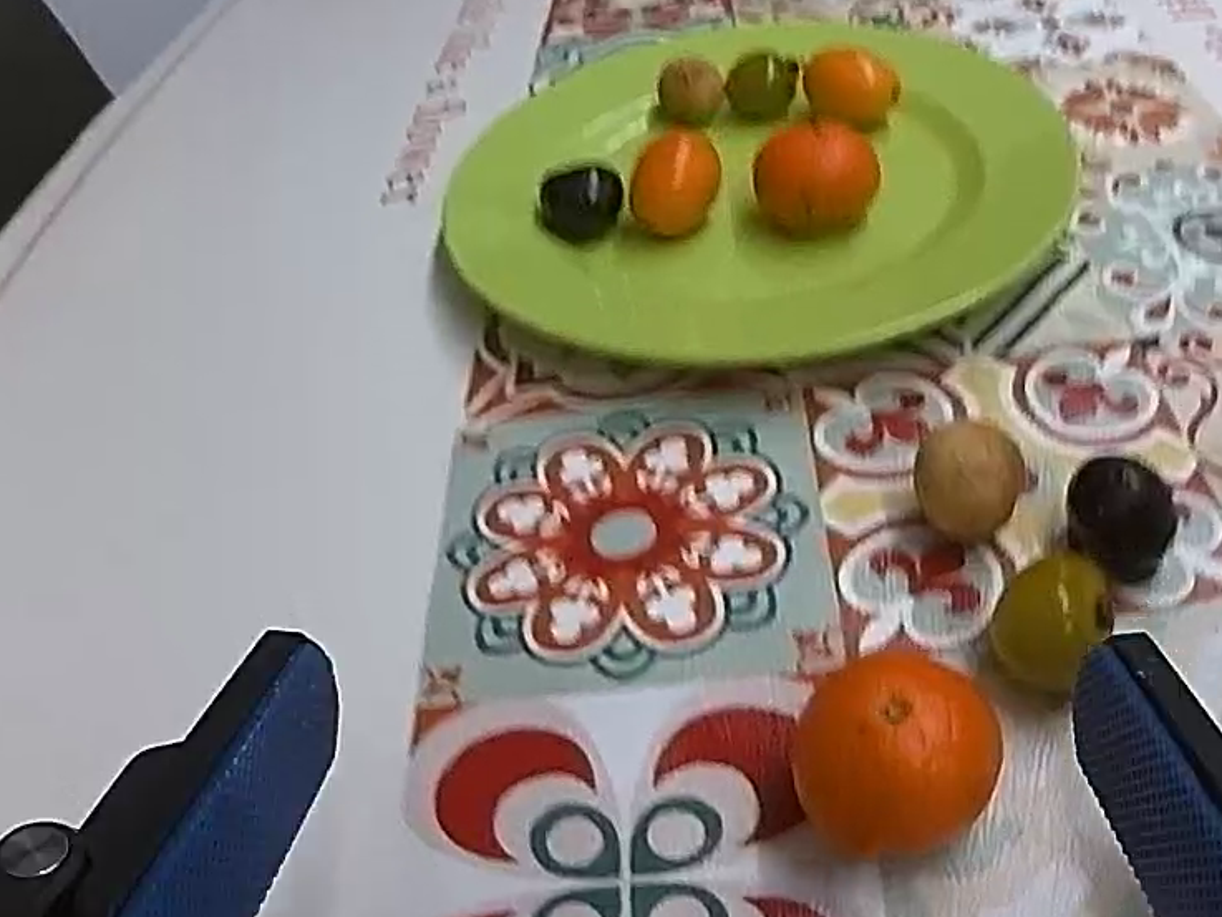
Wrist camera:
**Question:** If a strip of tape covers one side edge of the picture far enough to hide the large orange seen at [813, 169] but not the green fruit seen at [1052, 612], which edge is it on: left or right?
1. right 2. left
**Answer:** 2

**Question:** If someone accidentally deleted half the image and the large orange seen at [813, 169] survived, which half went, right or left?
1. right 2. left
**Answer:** 2

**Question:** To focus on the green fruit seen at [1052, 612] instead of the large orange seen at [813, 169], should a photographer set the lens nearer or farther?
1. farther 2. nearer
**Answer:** 2

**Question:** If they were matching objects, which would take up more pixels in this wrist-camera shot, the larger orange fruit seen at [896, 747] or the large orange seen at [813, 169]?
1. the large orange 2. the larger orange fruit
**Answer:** 2

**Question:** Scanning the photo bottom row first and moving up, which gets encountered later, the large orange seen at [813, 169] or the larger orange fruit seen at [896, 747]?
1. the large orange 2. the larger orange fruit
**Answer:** 1

